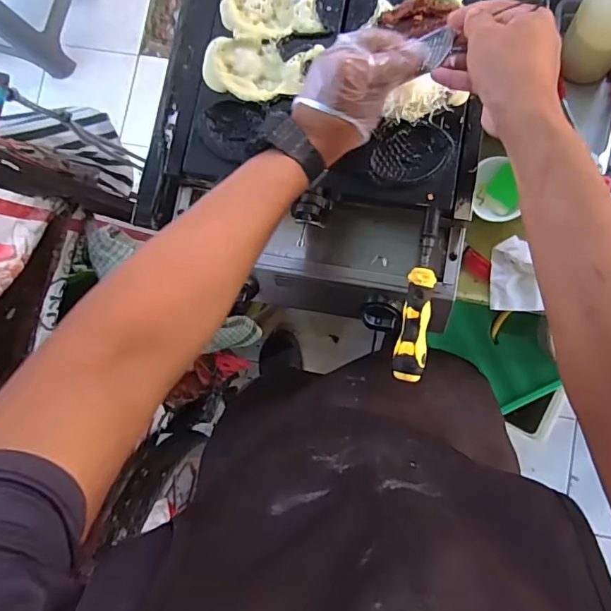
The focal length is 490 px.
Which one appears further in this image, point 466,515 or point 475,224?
point 475,224

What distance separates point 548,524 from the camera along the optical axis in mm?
279

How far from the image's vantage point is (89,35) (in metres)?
1.526

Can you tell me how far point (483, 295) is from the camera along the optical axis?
0.690 meters

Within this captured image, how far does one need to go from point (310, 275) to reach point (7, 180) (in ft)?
1.304

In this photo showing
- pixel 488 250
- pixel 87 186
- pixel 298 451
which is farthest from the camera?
pixel 87 186

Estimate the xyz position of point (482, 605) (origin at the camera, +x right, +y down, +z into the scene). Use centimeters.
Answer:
(7.8, 12.7, 22.1)

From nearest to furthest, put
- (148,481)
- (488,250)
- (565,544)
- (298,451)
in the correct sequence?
(565,544) < (298,451) < (488,250) < (148,481)

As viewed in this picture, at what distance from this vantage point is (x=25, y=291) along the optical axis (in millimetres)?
796

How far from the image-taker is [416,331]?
0.522 metres

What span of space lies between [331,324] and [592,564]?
1167 millimetres

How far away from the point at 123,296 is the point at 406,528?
23.0cm

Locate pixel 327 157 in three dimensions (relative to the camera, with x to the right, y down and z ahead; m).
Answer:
(0.022, -0.140, 0.448)

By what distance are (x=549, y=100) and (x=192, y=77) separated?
1.388 feet

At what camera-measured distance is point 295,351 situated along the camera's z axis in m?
1.439

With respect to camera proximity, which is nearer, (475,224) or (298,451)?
(298,451)

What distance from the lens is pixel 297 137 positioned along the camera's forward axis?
0.431 m

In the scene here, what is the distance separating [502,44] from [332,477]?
337 millimetres

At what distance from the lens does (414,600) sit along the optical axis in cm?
21.0

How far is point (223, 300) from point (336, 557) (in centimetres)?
21.4

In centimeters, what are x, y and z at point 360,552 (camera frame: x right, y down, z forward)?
(2.9, 11.9, 25.7)

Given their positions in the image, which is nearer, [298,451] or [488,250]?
[298,451]

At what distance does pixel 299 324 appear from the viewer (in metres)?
1.439
